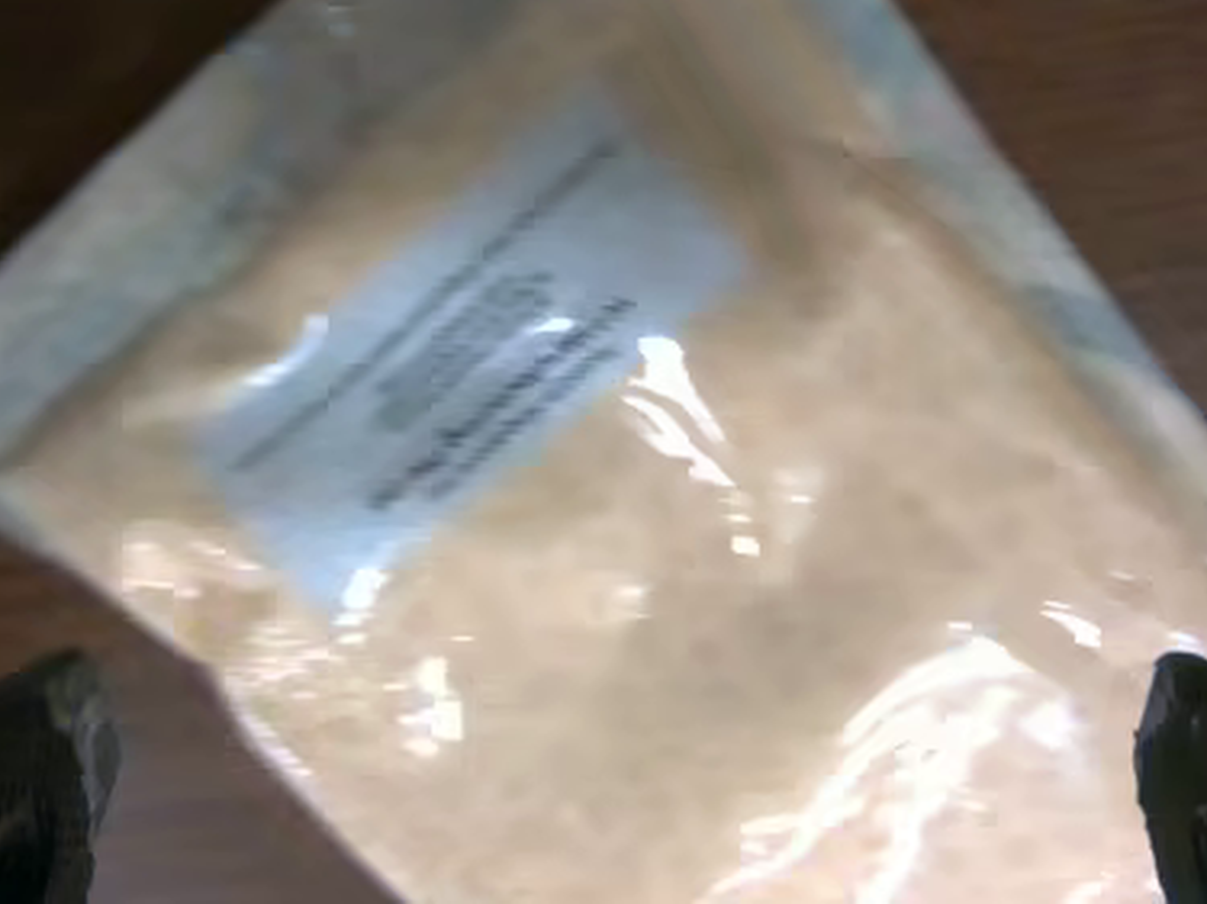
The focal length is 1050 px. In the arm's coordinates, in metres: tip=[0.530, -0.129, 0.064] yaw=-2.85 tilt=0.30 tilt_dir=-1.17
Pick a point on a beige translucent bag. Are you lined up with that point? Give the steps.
Beige translucent bag: pixel (555, 374)
Going straight down, the gripper lands at: (642, 513)
Error right in the picture ≈ -0.013 m
Error up in the picture ≈ 0.020 m
Picture right, in the arm's axes = (cos(yaw), sin(yaw)) = (cos(-2.85), sin(-2.85)) = (-0.958, -0.287)
Picture up, in the arm's axes = (-sin(yaw), cos(yaw)) = (0.287, -0.958)
Move = error right · picture right + error up · picture up = -0.013 · (-0.958, -0.287) + 0.020 · (0.287, -0.958) = (0.018, -0.015) m
New position = tip + move = (0.530, -0.129) + (0.018, -0.015) = (0.548, -0.144) m
Distance to move = √(0.018² + (-0.015)²) = 0.023 m
Lined up (within 0.02 m)? 0.023 ≥ 0.02, so no
